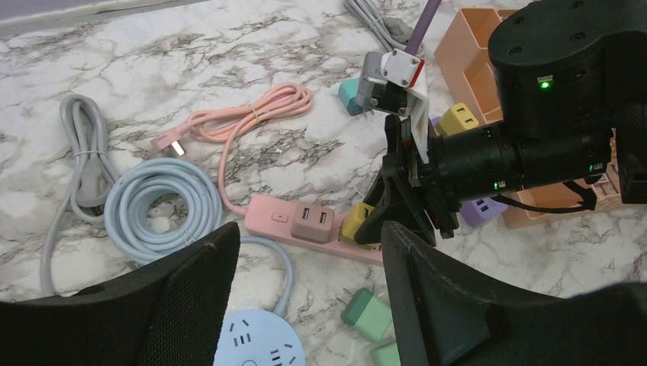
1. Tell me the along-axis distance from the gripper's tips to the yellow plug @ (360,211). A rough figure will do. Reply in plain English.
The yellow plug @ (360,211): 11 centimeters.
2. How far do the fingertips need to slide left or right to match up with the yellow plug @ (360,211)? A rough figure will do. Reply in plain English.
About 4 centimeters right, I think.
